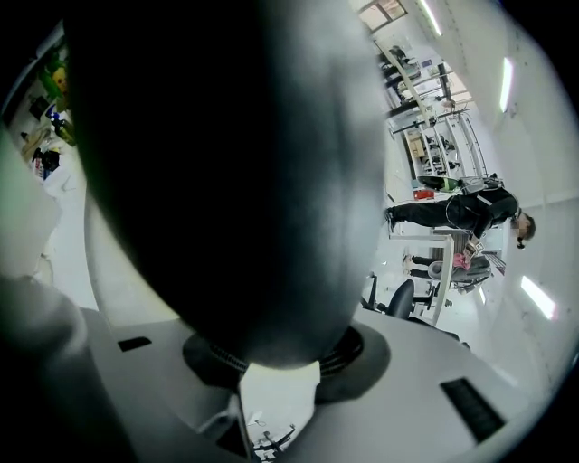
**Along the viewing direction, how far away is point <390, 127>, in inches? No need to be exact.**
93 in

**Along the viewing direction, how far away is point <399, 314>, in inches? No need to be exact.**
28 in

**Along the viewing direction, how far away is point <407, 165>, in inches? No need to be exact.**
109 in

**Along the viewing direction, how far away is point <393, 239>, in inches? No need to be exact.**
69 in

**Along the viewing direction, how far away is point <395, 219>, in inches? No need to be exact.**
52 in

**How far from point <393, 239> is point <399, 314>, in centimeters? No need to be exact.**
141 cm

